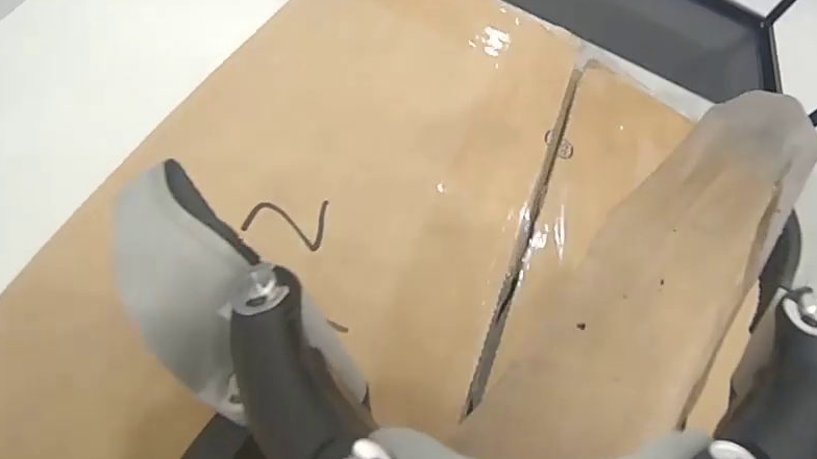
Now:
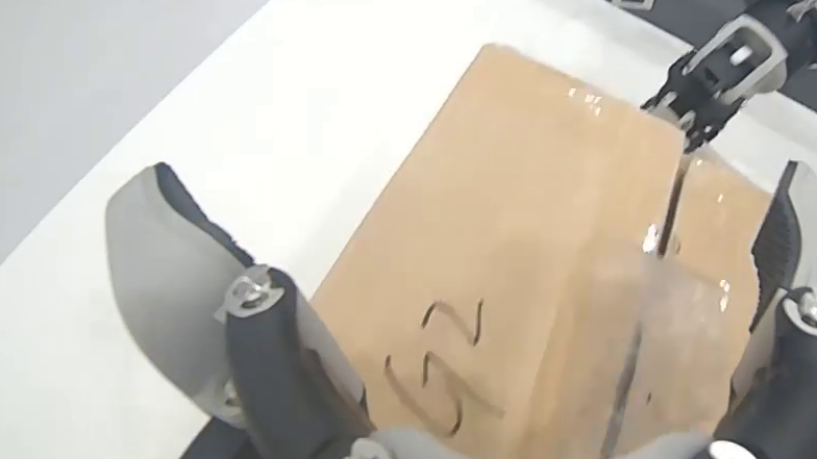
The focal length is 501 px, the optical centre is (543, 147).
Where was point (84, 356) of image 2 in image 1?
out of view
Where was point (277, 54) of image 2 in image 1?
[33, 67]
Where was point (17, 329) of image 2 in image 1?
out of view
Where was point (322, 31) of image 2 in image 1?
[100, 34]
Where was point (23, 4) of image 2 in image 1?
out of view
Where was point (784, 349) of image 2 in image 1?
on the gripper
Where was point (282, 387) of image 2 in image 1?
on the gripper
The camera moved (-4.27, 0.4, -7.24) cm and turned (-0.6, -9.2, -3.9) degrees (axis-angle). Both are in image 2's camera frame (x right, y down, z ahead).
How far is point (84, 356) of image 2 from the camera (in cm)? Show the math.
Same point in image 1: out of view, so can't triangulate
Depth by eye ≈ 27.0 cm
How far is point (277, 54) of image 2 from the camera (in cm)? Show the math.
Same point in image 1: (33, 67)
Lens distortion: too large to triangulate
Depth by eye ≈ 41.0 cm
